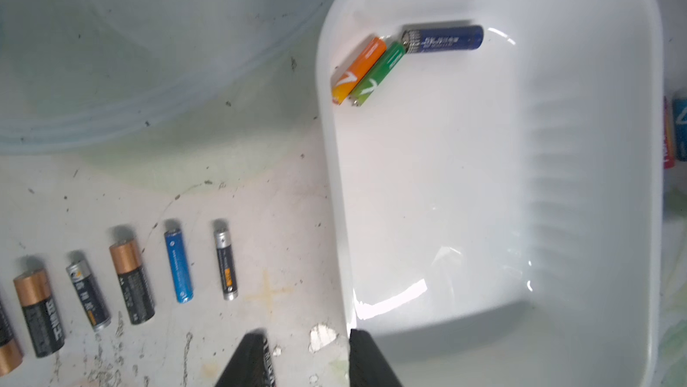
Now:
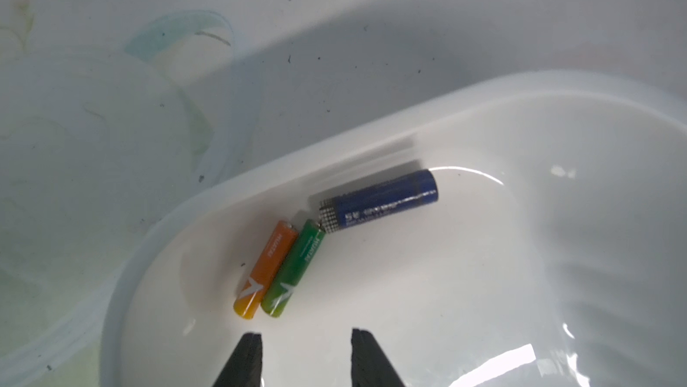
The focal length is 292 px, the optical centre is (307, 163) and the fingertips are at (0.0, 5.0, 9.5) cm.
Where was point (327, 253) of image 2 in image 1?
[400, 70]
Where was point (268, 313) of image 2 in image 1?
[353, 101]
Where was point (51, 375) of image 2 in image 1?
[148, 130]
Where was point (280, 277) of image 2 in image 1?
[369, 75]
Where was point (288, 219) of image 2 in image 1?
[381, 39]
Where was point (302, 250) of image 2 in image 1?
[389, 59]
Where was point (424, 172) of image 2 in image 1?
[476, 26]
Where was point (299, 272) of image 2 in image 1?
[382, 75]
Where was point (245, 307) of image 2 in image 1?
[338, 93]
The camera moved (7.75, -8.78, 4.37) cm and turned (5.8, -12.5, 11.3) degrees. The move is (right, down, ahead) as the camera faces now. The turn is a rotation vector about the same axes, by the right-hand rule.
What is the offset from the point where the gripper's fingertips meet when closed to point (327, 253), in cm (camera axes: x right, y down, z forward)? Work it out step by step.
Match in image 1: (400, 70)
Lens distortion: small, but non-square pixels can throw off triangulation
Depth ≈ 12.8 cm
Right of the camera ≈ 0.9 cm
Down from the camera ≈ 3.7 cm
From the fingertips = (right, down, depth) - fingertips = (0.9, 3.7, 12.8) - (0.0, 5.0, 9.5) = (0.9, -1.3, 3.3) cm
If I closed now, would that point be between the fingertips? no
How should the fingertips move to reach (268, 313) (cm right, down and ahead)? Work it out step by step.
Match in image 1: (353, 101)
Lens distortion: small, but non-square pixels can throw off triangulation
Depth ≈ 12.6 cm
Right of the camera ≈ -1.7 cm
Down from the camera ≈ 6.0 cm
From the fingertips = (right, down, depth) - fingertips = (-1.7, 6.0, 12.6) - (0.0, 5.0, 9.5) = (-1.7, 1.0, 3.1) cm
If I closed now, would that point be between the fingertips? no
